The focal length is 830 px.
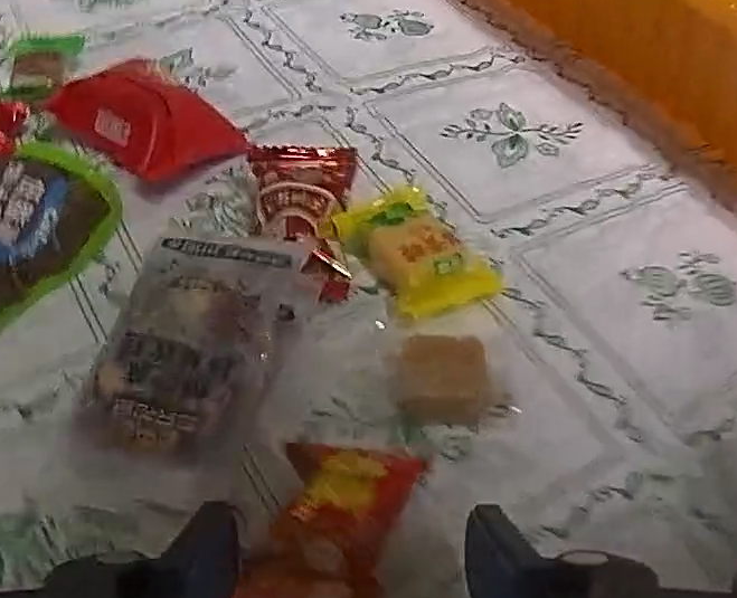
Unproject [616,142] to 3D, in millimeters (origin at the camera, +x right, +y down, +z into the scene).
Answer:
(93, -59, 299)

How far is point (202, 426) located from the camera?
18.1 cm

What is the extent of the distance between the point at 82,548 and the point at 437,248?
0.125 m

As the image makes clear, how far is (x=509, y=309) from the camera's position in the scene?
9.23 inches

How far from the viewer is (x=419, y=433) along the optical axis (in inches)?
8.00

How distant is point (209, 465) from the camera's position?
19.1 centimetres

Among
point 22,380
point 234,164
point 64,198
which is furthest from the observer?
point 234,164

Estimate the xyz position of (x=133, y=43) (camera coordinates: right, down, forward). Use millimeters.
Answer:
(-95, -104, 319)

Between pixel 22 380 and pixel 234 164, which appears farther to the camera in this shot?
pixel 234 164

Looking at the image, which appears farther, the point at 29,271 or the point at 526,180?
the point at 526,180

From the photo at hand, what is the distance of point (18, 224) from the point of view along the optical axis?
220mm

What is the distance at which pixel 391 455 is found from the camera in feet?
0.588

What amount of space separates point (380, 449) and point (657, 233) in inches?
4.99

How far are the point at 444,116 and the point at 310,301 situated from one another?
4.19 inches

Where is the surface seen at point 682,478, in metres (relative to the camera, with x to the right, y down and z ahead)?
(0.080, 0.045, 0.198)

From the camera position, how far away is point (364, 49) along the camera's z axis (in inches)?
12.90

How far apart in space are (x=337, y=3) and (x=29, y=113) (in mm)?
151

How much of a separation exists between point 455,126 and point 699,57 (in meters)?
0.093

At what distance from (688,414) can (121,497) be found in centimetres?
14.7

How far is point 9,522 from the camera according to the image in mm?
174

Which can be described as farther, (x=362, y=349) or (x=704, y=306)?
(x=704, y=306)

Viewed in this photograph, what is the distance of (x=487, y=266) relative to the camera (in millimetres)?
237

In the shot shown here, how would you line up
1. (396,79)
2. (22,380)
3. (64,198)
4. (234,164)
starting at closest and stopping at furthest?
(22,380)
(64,198)
(234,164)
(396,79)
